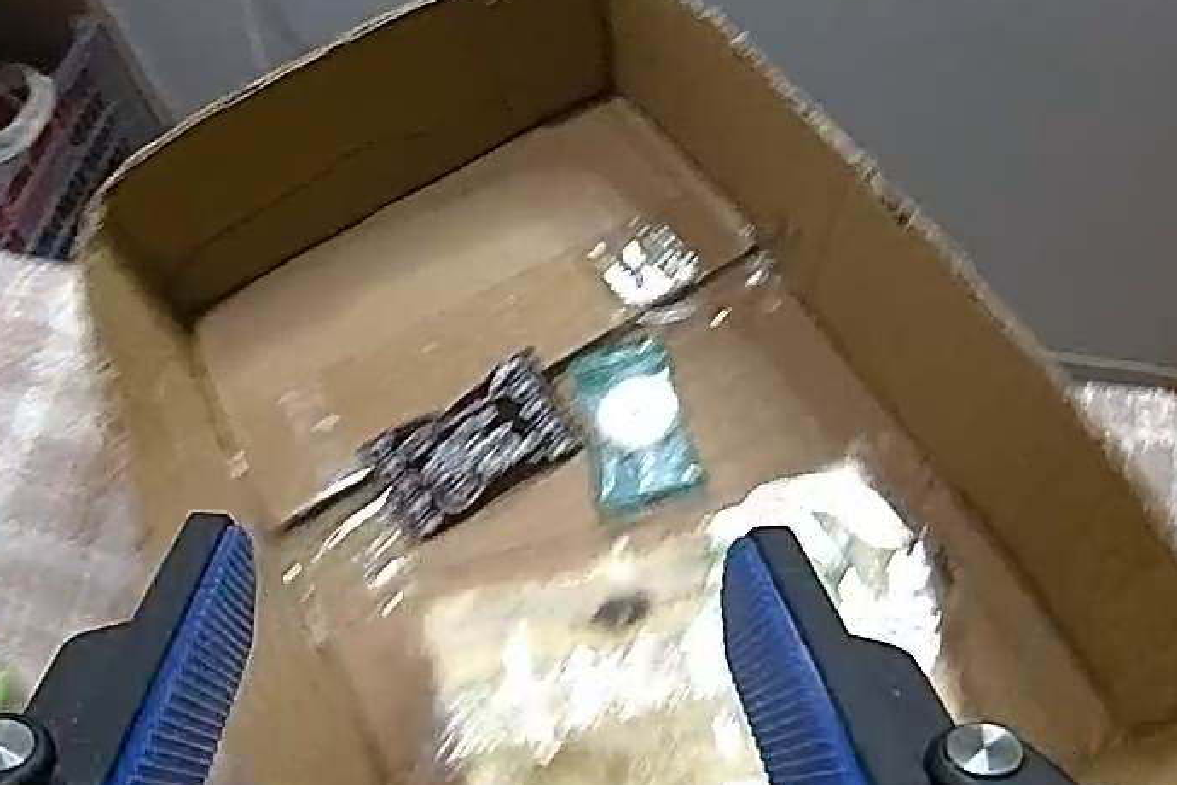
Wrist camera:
Which way the cardboard box near (986, 326) moves to reach the black packet near (475, 454), left or right in the image: left.
Along the image's vertical axis, the cardboard box near (986, 326) is displaced from the black packet near (475, 454) in this direction: up.
